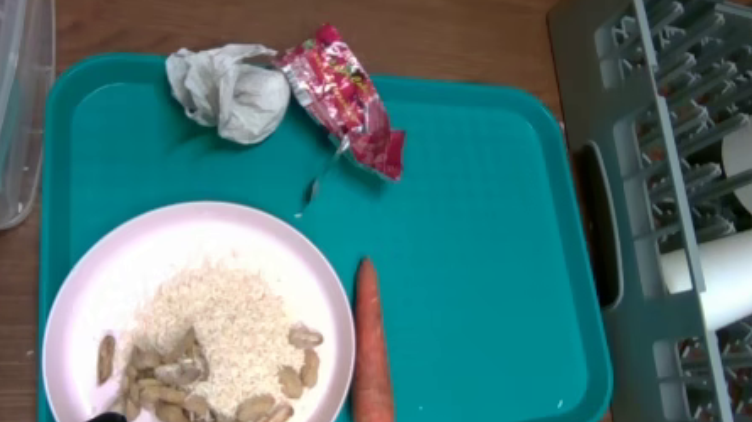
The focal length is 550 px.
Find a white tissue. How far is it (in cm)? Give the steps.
Position in the image: (230, 93)
Edge pixels: (177, 101), (290, 89)
Span in the image = √((290 - 177)² + (101 - 89)²) = 114 px
Real span ≈ 7.7 cm
Distance = focal length × real span / span in the image = 550 × 7.7 / 114 = 37.1 cm
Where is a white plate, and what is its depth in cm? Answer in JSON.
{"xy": [158, 242], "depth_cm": 35.6}
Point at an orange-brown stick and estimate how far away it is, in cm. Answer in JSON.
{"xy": [372, 390], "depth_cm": 37.2}
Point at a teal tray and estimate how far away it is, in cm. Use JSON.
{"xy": [467, 232], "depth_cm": 46.1}
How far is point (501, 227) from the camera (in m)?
0.475
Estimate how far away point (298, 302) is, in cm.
38.5
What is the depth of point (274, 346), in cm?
36.8
